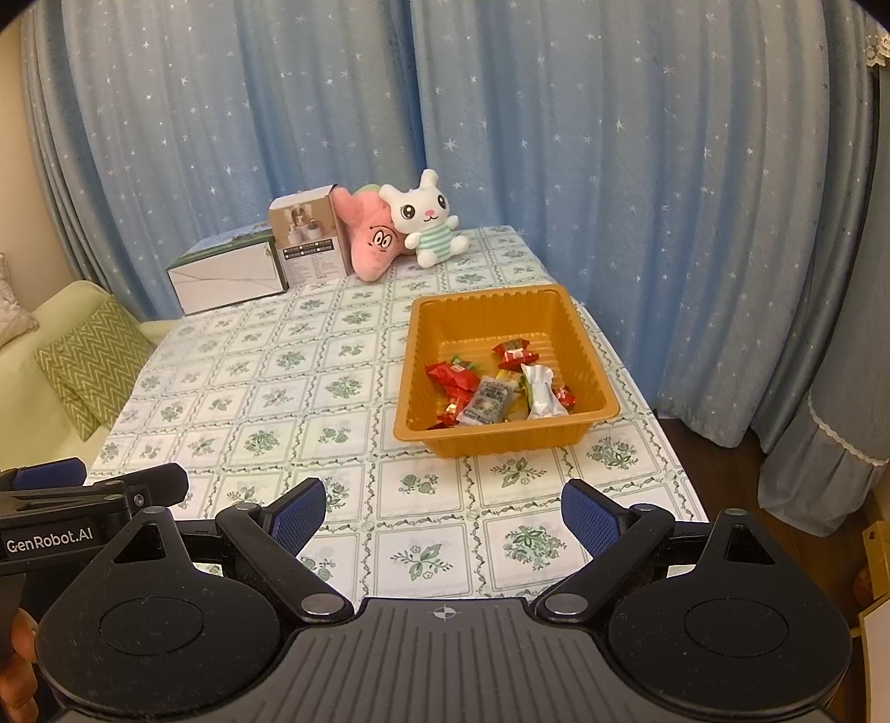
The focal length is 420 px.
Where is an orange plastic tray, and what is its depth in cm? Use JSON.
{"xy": [449, 325], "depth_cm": 58.1}
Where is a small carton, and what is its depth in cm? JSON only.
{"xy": [310, 237], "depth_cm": 77.0}
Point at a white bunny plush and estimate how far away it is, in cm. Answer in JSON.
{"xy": [421, 217], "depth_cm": 74.1}
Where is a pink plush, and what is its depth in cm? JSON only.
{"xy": [375, 242], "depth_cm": 78.2}
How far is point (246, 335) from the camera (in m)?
0.700
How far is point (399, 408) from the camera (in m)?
0.411
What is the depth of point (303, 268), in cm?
81.0
